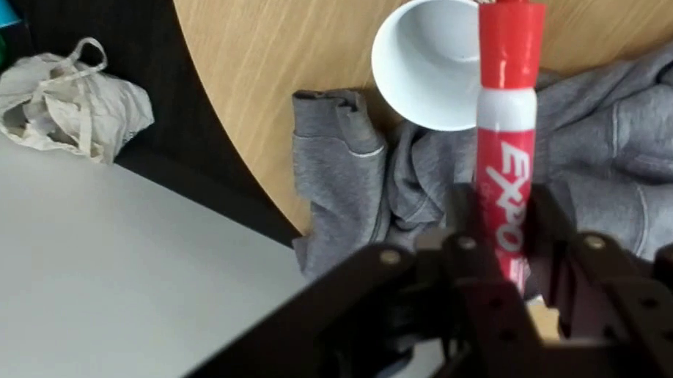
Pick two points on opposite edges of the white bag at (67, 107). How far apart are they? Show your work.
True span ≈ 30.1 cm
Edge pixels: (27, 147), (104, 73)
Span in pixels = sqrt((104 - 27)^2 + (147 - 73)^2) = 107 px
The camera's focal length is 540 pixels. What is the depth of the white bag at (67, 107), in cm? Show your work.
Depth = focal length * true span / span in pixels = 540 * 30.1 / 107 = 151.9 cm
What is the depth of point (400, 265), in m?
0.117
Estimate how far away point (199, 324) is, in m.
1.385
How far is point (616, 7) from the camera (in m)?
0.369
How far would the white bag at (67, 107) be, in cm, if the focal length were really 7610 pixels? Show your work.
Depth = focal length * true span / span in pixels = 7610 * 30.1 / 107 = 2140.8 cm
